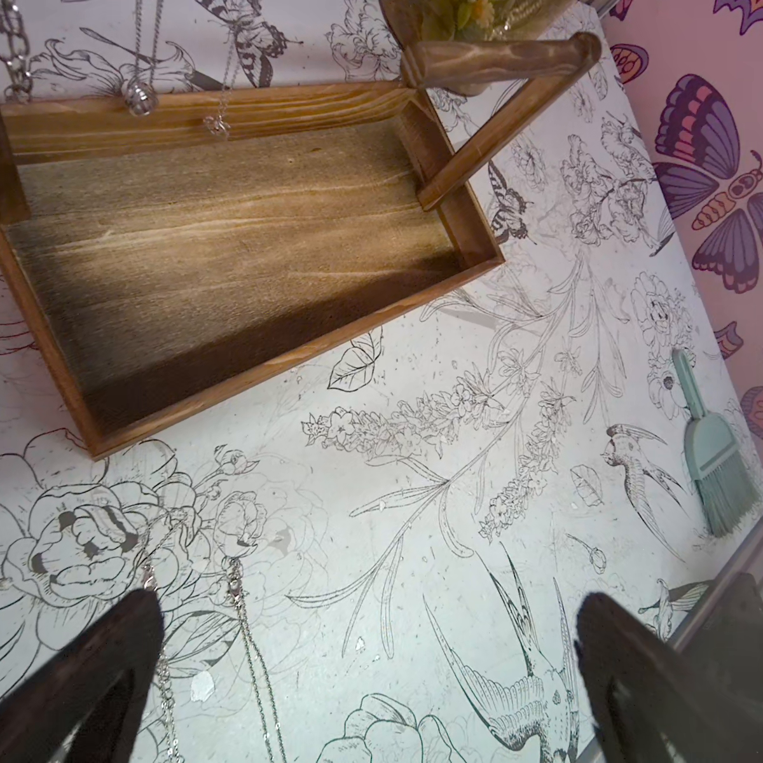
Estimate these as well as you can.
The side offset from the fingertips to the jewelry display stand at x=198, y=258 works out to ten centimetres to the left.
The forward distance from the fingertips along the gripper's axis to the jewelry display stand at x=198, y=258 is nineteen centimetres.
